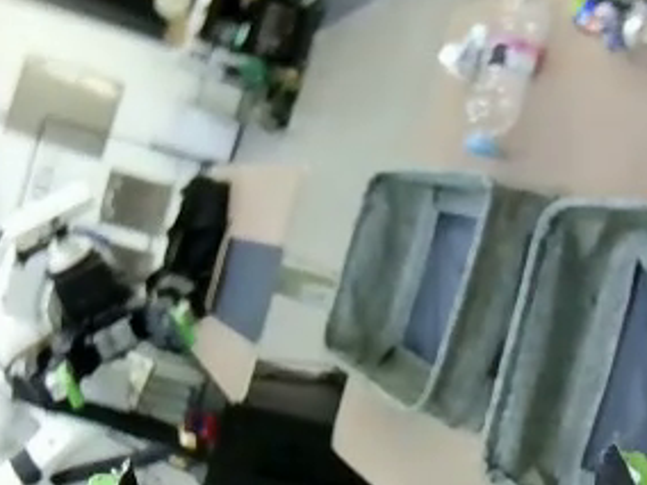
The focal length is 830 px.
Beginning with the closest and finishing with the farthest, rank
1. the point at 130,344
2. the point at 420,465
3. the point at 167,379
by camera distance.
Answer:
the point at 130,344
the point at 420,465
the point at 167,379

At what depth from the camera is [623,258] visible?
619 millimetres

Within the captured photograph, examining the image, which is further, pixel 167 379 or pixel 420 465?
pixel 167 379

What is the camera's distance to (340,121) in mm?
4193

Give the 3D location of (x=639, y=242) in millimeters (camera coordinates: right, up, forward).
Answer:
(239, 1, 607)

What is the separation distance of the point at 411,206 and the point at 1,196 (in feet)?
17.508

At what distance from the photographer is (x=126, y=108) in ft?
20.226

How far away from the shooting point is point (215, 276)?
2.468 metres

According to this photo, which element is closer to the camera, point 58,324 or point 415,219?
point 58,324

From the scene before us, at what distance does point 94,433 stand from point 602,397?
0.499 m

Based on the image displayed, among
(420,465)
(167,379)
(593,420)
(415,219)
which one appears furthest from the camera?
(167,379)

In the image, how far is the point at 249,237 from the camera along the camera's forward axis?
2.233 meters

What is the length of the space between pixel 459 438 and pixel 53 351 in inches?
15.51

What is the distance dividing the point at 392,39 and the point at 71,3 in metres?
3.167

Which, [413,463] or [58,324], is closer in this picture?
[58,324]

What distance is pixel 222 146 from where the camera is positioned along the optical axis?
6408mm

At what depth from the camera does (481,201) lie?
85.9 cm

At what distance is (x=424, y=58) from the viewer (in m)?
3.453

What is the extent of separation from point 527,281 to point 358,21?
3976 mm

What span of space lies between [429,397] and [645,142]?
0.916 ft

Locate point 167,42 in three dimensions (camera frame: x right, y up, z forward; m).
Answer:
(-1.185, 1.536, 6.232)

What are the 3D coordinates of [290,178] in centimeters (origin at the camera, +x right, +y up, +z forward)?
(-8.2, 15.8, 208.3)

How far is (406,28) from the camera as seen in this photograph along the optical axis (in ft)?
12.273
